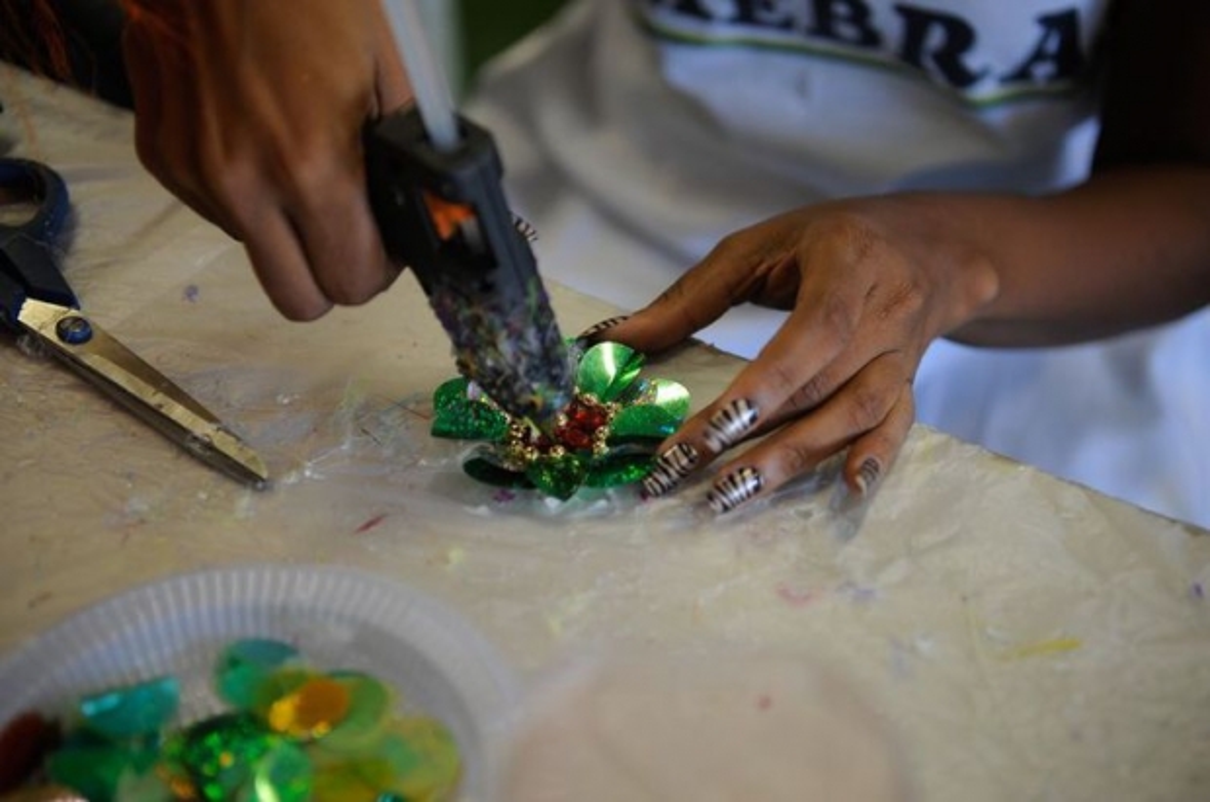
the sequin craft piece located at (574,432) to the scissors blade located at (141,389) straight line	15.3 centimetres.
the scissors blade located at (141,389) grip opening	1.6 centimetres.
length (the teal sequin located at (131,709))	2.9 centimetres.
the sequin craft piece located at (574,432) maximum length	8.6 centimetres.
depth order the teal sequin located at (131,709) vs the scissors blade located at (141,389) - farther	The scissors blade.
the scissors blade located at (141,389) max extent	10.4 centimetres.
